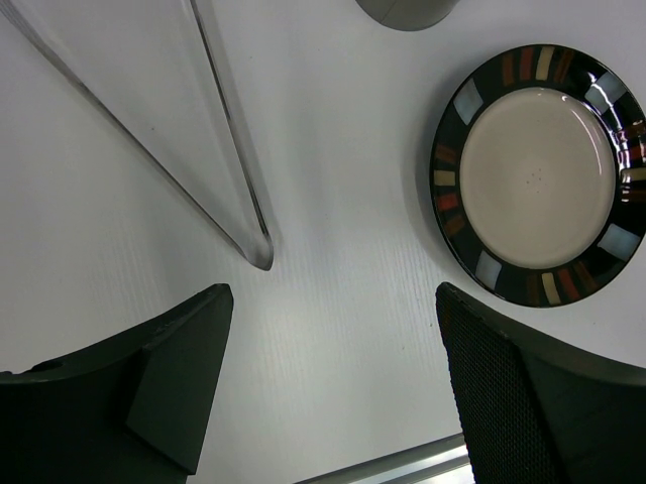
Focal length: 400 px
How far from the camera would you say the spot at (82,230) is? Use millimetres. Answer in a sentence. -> Relative to the camera, the spot at (82,230) sits at a depth of 284 mm.
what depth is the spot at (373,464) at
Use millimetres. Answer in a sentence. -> From the viewpoint of this photo, the spot at (373,464) is 338 mm away.
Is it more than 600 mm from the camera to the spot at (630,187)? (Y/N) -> N
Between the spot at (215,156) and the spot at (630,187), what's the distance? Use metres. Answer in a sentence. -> The real-world distance between the spot at (215,156) and the spot at (630,187) is approximately 0.367 m.
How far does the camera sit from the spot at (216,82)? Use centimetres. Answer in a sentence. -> In this image, the depth of the spot at (216,82) is roughly 29.8 cm.
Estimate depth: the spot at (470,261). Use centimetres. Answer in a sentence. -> The spot at (470,261) lies at roughly 32.1 cm from the camera.
